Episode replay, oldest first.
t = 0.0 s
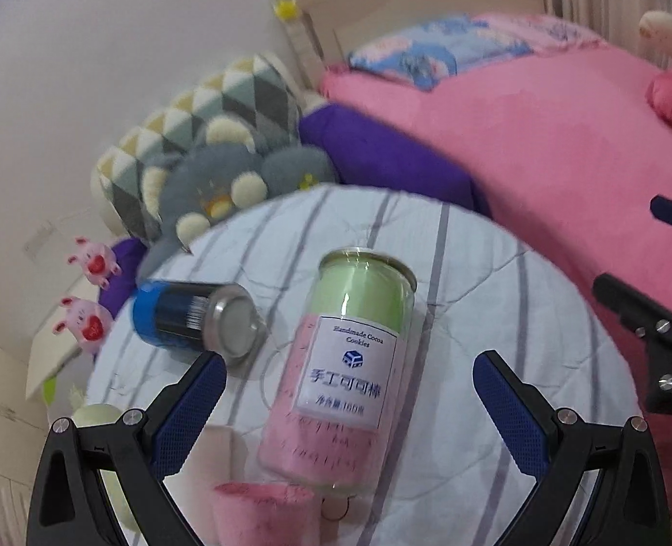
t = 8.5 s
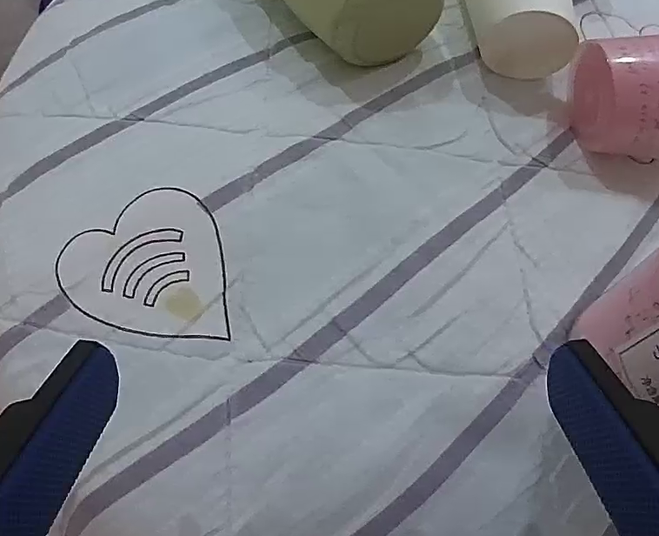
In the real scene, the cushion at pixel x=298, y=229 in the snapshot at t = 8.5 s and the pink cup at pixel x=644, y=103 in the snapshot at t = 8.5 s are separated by 0.163 m, point to point.
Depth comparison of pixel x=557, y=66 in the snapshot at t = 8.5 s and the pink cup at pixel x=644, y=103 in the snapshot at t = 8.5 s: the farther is pixel x=557, y=66 in the snapshot at t = 8.5 s.
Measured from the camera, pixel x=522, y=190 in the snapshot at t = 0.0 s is 0.426 m away.
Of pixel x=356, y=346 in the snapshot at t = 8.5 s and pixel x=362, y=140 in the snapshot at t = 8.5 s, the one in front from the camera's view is pixel x=356, y=346 in the snapshot at t = 8.5 s.
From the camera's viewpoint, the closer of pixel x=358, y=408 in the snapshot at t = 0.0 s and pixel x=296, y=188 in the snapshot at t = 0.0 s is pixel x=358, y=408 in the snapshot at t = 0.0 s.
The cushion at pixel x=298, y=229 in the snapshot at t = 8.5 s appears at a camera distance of 0.201 m.
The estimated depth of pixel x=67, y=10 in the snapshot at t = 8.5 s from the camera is 0.253 m.
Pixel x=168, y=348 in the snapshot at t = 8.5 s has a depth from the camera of 0.175 m.
